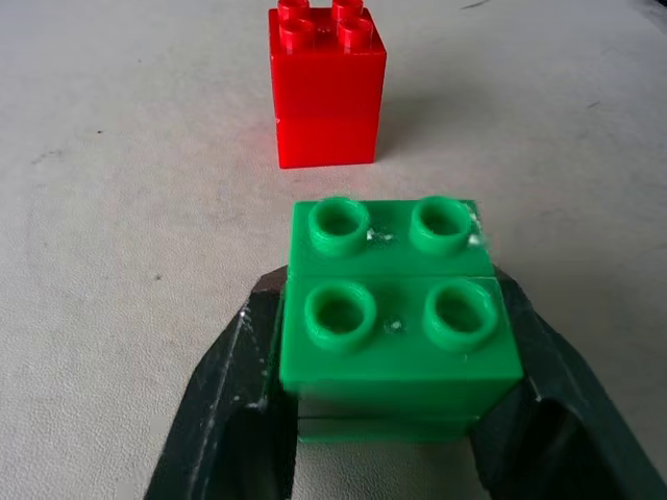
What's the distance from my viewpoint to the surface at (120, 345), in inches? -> 4 inches
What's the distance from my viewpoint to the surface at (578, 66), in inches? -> 7 inches
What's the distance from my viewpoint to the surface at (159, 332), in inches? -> 4 inches
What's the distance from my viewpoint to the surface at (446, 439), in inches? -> 3 inches
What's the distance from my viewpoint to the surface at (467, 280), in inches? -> 3 inches
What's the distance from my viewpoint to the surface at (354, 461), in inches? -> 3 inches
